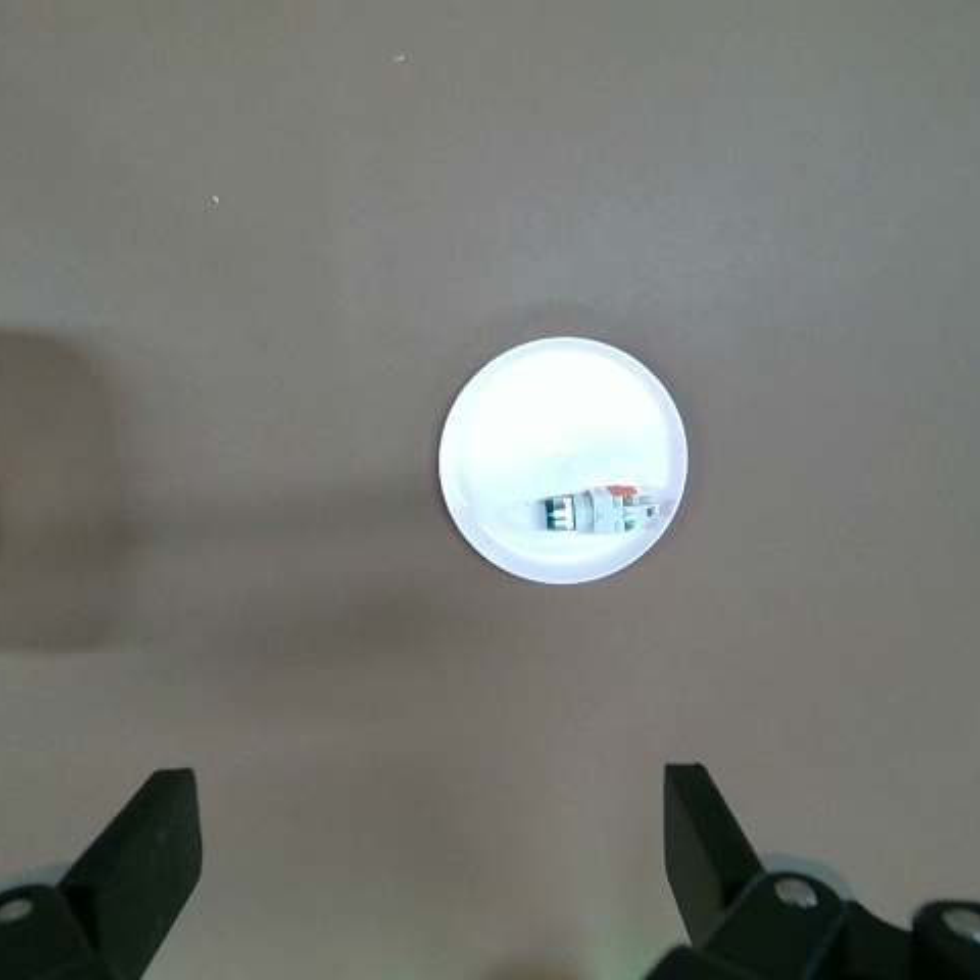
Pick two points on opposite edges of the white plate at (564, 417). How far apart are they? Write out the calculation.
True span ≈ 18.4 cm
Edge pixels: (507, 570), (618, 349)
Span in pixels = sqrt((618 - 507)^2 + (570 - 349)^2) = 247 px
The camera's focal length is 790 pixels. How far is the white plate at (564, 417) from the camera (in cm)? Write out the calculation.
Distance from the camera = focal length * true span / span in pixels = 790 * 18.4 / 247 = 58.9 cm
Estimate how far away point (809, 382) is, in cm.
59.3
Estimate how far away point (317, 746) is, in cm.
64.4
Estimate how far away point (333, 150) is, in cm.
57.2
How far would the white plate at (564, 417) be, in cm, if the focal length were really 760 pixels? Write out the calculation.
Distance from the camera = focal length * true span / span in pixels = 760 * 18.4 / 247 = 56.6 cm
